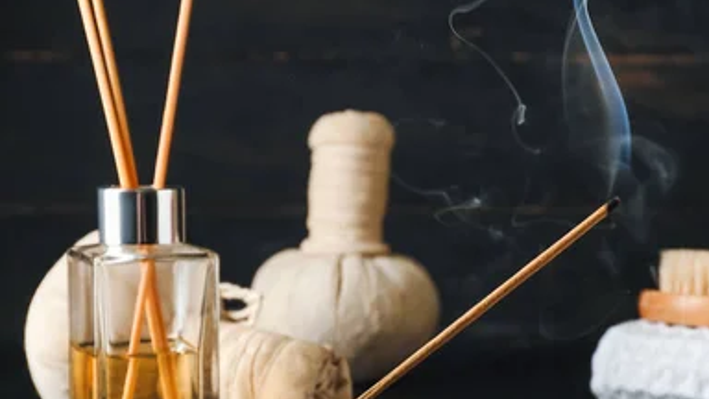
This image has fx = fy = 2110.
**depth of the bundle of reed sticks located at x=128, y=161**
I'd say 0.692 meters.

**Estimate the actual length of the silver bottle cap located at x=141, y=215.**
0.028 meters, roughly.

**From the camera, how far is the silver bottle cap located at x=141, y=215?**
It's roughly 0.684 meters from the lens.

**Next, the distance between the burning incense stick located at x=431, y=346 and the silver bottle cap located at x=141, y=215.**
0.127 meters or so.

